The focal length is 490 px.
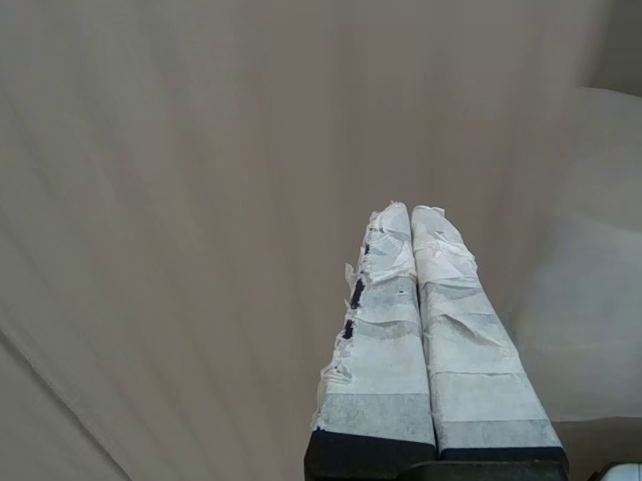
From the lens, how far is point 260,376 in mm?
413

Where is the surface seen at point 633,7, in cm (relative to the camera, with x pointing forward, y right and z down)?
(51.5, 34.8, -26.0)

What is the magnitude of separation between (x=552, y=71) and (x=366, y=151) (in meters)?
0.099

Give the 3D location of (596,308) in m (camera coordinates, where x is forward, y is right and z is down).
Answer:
(0.361, 0.216, 0.053)

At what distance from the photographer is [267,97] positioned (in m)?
0.245

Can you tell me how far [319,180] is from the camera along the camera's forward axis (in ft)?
0.905

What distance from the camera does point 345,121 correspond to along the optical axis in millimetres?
250

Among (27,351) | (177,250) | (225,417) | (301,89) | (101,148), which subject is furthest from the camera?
(225,417)

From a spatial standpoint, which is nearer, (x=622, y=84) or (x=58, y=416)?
(x=58, y=416)

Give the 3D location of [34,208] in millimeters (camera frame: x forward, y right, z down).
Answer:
(305, -167, -18)

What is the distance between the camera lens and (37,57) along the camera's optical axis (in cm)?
24.0

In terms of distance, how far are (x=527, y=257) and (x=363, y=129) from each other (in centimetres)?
14.0

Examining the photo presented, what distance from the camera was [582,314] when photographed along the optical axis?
36.4cm

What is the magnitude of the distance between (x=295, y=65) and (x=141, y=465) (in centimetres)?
51.8

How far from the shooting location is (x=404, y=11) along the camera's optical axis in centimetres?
21.3

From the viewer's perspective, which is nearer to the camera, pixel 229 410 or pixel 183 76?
pixel 183 76

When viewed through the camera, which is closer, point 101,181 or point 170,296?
point 101,181

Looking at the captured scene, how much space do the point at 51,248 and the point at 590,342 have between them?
0.398 meters

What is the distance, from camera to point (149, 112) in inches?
10.07

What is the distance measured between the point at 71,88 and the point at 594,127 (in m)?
0.461

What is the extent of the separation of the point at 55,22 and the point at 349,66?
0.130 m

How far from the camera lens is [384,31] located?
0.720 feet

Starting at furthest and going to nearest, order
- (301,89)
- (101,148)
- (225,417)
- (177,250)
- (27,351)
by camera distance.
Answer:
(225,417) > (27,351) > (177,250) > (101,148) > (301,89)
